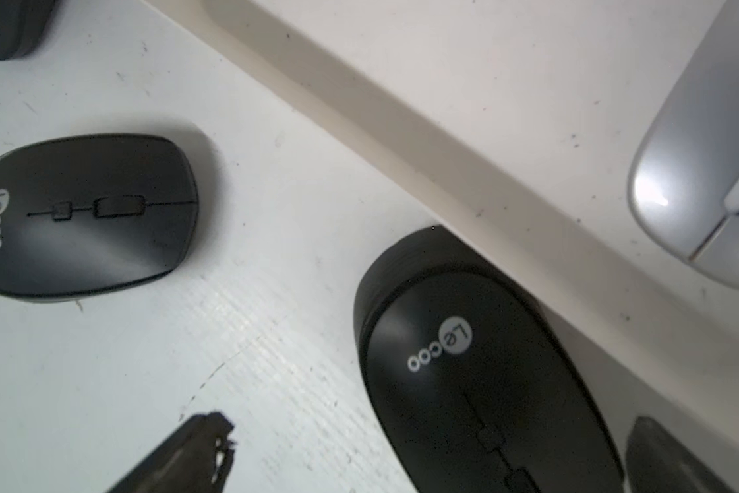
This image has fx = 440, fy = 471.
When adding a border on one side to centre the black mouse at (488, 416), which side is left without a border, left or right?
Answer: left
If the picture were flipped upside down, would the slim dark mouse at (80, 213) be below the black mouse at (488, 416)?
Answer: yes
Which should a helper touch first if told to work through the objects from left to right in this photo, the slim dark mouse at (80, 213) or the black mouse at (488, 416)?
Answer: the slim dark mouse
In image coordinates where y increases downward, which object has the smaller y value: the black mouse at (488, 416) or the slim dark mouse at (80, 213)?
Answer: the slim dark mouse
